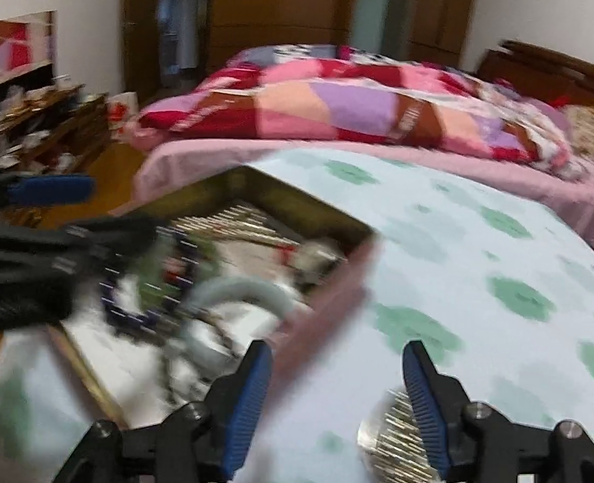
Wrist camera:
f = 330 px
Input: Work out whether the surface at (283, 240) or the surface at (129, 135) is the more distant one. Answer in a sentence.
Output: As for the surface at (283, 240) and the surface at (129, 135), the farther away is the surface at (129, 135).
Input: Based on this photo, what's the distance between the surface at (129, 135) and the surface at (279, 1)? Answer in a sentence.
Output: The 3D distance between the surface at (129, 135) and the surface at (279, 1) comes to 259.0 centimeters.
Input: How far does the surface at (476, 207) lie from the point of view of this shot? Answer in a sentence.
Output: The depth of the surface at (476, 207) is 34.0 centimeters.
